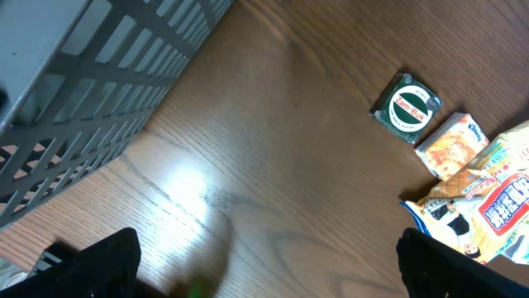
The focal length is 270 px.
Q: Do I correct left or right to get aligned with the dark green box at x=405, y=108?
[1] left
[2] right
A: [2]
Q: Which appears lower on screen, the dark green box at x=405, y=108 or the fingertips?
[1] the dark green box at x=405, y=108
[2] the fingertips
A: [2]
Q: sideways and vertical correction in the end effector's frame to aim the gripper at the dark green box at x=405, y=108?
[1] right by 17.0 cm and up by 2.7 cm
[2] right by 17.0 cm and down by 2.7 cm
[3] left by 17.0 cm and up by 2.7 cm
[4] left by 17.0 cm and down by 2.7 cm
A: [2]
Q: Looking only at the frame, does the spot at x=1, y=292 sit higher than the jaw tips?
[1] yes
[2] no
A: [2]
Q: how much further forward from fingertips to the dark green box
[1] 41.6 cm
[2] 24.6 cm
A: [2]
